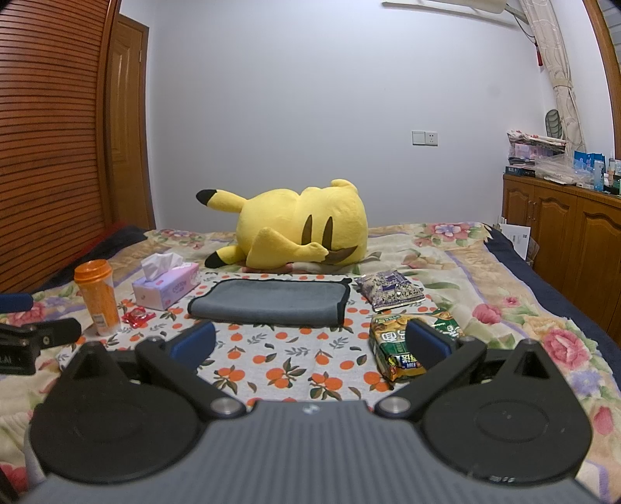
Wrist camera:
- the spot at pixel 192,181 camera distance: 190.4 centimetres.
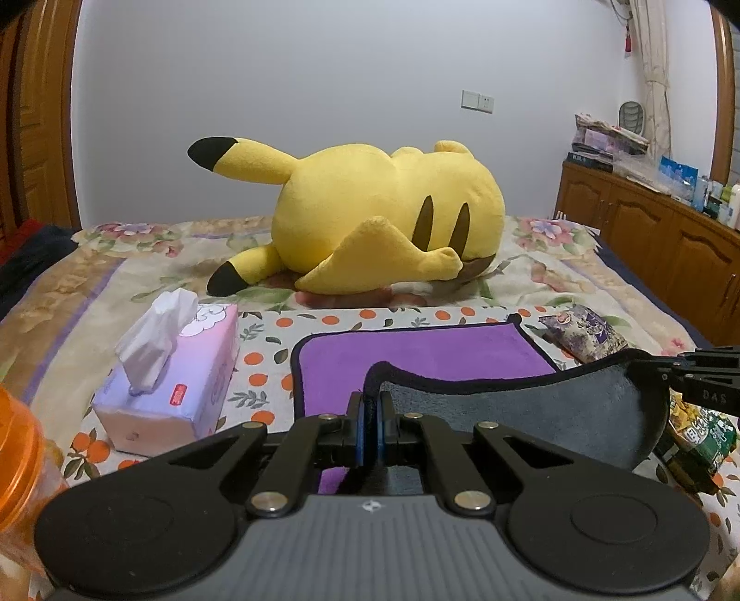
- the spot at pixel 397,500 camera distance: 6.1 centimetres.
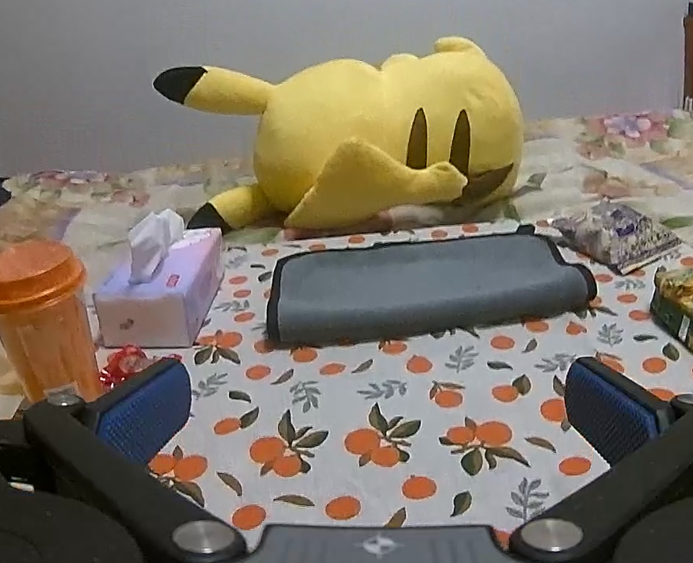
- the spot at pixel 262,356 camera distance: 49.7 centimetres.
